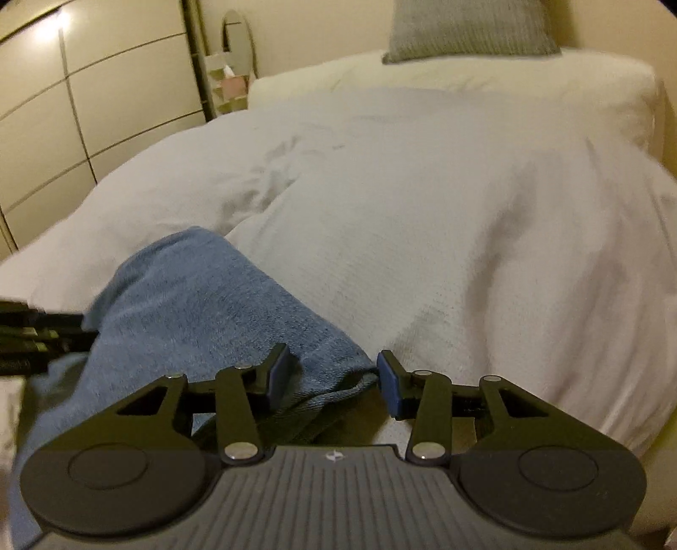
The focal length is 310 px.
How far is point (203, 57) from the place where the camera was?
5.448 ft

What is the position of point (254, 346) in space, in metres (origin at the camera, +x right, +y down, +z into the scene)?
(-0.036, 0.025, 0.128)

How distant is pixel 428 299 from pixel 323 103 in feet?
2.004

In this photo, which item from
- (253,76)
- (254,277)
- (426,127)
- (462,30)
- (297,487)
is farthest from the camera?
(253,76)

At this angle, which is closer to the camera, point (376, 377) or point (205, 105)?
point (376, 377)

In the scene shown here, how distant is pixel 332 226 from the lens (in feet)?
0.761

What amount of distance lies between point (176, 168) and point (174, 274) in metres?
0.373

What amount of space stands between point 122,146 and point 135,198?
6.192ft

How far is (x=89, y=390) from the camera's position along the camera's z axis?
115 mm

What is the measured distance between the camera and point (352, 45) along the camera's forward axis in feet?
2.774

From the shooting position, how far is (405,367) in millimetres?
141

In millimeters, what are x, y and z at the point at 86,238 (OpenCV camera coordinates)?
(-348, -68, 327)

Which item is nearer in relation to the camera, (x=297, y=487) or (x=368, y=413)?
(x=297, y=487)

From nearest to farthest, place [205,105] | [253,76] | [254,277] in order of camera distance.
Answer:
[254,277] < [253,76] < [205,105]

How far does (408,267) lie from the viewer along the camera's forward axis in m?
0.174

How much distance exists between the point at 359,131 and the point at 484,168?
271mm

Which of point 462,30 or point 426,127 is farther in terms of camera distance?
point 462,30

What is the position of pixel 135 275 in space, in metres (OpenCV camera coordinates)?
(-0.143, -0.009, 0.188)

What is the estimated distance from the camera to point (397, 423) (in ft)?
0.378

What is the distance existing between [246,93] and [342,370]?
187.4 centimetres

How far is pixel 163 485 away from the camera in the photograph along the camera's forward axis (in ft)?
0.135

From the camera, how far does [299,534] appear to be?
0.036 m

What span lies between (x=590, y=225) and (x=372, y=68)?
0.751 m
